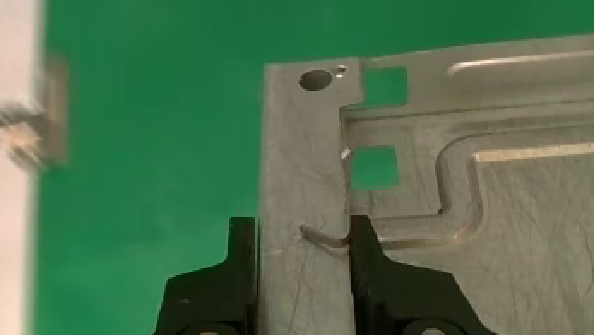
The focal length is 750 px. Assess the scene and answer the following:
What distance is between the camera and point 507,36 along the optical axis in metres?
0.349

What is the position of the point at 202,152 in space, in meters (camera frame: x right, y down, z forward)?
(-0.049, -0.007, 0.387)

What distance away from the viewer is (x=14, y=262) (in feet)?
1.870

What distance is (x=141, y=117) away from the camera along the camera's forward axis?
0.415 meters

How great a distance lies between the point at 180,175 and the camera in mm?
385

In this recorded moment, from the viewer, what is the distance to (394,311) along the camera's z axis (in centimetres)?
12.6

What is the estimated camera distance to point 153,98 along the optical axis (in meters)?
0.418

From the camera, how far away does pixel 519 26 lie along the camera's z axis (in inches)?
13.78

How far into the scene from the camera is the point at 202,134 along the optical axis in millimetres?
393

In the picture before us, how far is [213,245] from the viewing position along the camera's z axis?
356 millimetres
